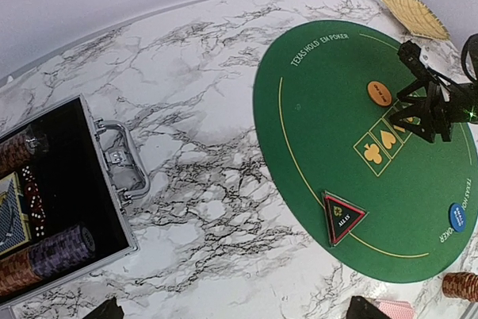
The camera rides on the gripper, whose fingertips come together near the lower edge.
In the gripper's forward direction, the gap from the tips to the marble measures fourteen centimetres.
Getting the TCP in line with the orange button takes twenty-five centimetres to the right and six centimetres up.
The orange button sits thirty-nine centimetres from the camera.
